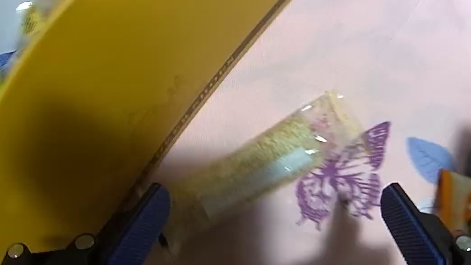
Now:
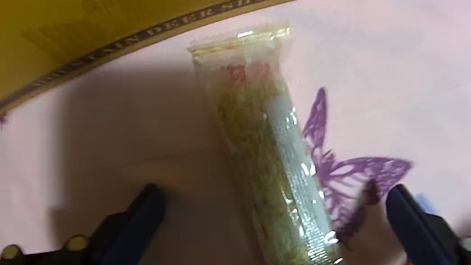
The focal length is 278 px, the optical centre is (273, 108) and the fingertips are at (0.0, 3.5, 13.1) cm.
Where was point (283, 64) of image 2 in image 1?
[257, 118]
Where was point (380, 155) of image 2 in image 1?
[362, 131]
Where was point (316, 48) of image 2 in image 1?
[271, 90]
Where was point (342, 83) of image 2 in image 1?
[304, 101]
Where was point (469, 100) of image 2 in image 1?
[407, 43]
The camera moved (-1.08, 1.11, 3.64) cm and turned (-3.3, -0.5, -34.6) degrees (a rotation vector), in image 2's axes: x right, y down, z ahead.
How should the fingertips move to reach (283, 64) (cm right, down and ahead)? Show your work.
Same point in image 1: (257, 118)
Lens distortion: small
Corrected for the turn = (257, 118) rotated by (3.3, 0.5, 34.6) degrees = (261, 93)
Shift in y = 93 - 64 = 29 px
Pixels from centre = 93 - 108 = -15 px
Depth = (focal length × move down - pixels from centre × move ahead) / shift = (278 × 1.11 - (-15) × 3.64) / 29 = (308.58 - (-54.6)) / 29 = 363.18 / 29 = 12.5 cm
Right of the camera = (x - centre x) × depth / focal length = (283 - 273) × 12.5 / 278 = 0.4 cm
Down from the camera = (y - centre y) × depth / focal length = (64 - 108) × 12.5 / 278 = -2.0 cm
Offset = (right, down, depth) - fingertips = (0.4, -2.0, 12.5) - (0.0, 3.5, 13.1) = (0.4, -5.5, -0.6) cm
Between the fingers? no
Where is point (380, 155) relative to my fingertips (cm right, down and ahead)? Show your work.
Same point in image 1: (362, 131)
Lens distortion: too large to triangulate
Depth ≈ 12.3 cm
Right of the camera ≈ 5.0 cm
Down from the camera ≈ 2.2 cm
Offset = (right, down, depth) - fingertips = (5.0, 2.2, 12.3) - (0.0, 3.5, 13.1) = (5.0, -1.3, -0.8) cm
Between the fingers? no
